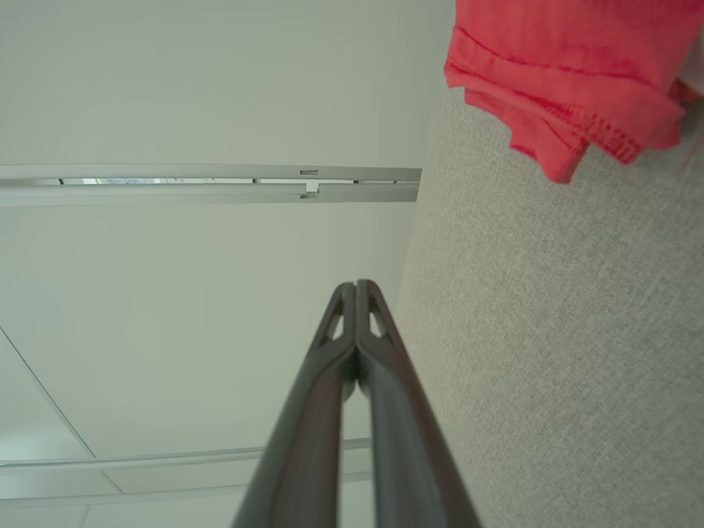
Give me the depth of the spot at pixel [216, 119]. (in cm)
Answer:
64.1 cm.
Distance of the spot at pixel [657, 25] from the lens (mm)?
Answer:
92 mm.
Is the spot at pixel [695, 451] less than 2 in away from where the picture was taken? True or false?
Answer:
False.
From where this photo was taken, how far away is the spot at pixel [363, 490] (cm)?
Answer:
120.6 cm.
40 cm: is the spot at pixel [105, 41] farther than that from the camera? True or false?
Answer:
True.
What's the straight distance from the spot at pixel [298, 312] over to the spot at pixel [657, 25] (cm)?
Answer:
86.4 cm.
